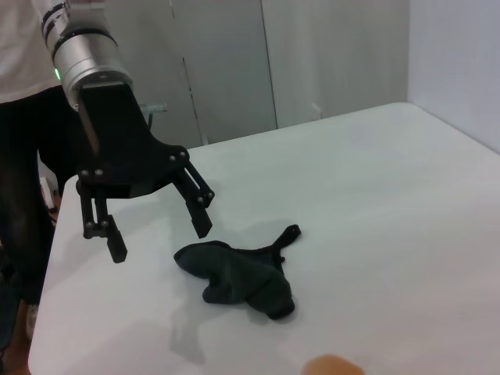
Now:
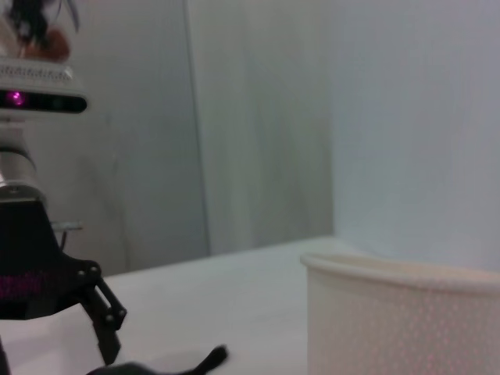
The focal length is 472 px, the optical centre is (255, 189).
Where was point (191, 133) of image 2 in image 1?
out of view
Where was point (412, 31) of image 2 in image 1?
out of view
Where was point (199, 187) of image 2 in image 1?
[261, 28]
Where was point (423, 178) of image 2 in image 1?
out of view
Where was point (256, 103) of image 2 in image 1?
out of view
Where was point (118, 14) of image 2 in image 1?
out of view
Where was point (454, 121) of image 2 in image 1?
out of view
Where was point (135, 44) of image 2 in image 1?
out of view
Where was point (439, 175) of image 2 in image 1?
out of view
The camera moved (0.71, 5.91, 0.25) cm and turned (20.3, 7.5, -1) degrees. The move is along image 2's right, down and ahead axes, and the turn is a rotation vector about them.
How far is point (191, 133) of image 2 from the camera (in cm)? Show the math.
Same point in image 1: out of view, so can't triangulate
Estimated depth ≈ 177.7 cm
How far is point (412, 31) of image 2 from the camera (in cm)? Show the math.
Same point in image 1: out of view, so can't triangulate
Estimated depth ≈ 59.6 cm
